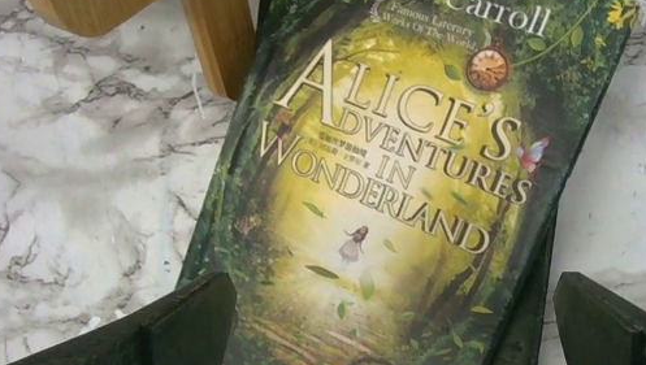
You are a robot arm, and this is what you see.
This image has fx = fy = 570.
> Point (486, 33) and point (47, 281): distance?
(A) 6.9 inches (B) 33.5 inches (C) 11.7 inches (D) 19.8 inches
C
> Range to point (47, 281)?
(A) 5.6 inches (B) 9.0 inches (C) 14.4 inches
C
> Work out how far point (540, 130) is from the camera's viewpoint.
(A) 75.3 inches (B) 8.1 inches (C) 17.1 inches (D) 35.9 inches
B
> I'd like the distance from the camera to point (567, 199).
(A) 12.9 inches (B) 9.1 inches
B
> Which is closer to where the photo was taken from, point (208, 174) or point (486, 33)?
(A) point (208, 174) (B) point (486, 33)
B
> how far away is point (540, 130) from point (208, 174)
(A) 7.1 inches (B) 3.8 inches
A
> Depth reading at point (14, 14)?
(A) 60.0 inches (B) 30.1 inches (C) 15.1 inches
C
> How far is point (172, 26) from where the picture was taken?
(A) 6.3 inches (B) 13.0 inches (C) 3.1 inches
B
